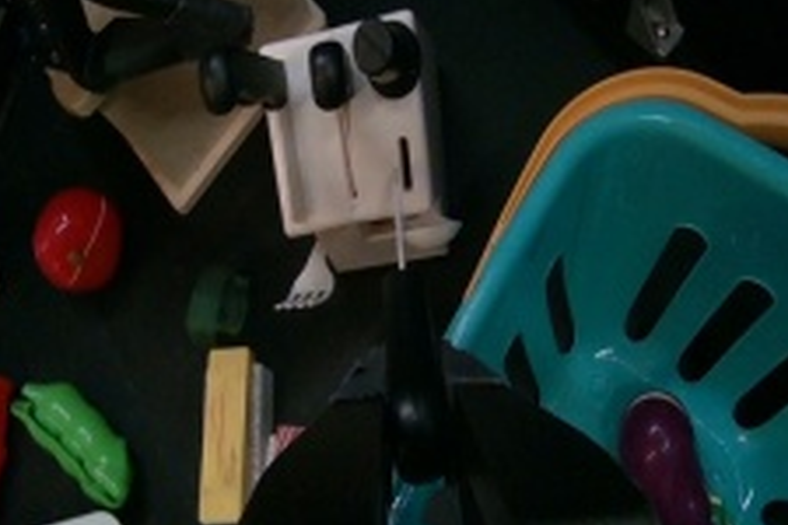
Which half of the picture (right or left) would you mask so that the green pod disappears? Left
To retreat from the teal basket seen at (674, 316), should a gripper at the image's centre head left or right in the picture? Left
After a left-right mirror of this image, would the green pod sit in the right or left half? Right
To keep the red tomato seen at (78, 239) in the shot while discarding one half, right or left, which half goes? Right
